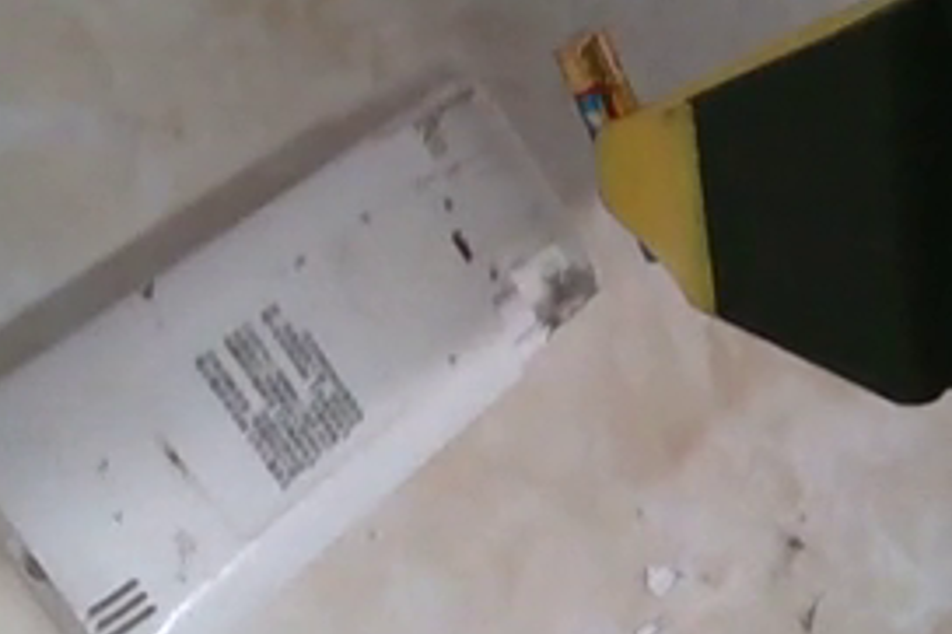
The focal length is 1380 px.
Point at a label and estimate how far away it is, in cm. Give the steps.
Pixel: (271, 373)
Edge pixels: (238, 331), (326, 453)
Span in pixels = √((326 - 238)² + (453 - 331)²) = 150 px
Real span ≈ 2.5 cm
Depth = focal length × real span / span in pixels = 1380 × 2.5 / 150 = 23.0 cm
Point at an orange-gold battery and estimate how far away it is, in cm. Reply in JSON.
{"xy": [589, 61], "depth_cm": 24.9}
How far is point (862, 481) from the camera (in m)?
0.33
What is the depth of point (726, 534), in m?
0.30
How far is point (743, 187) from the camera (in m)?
0.21
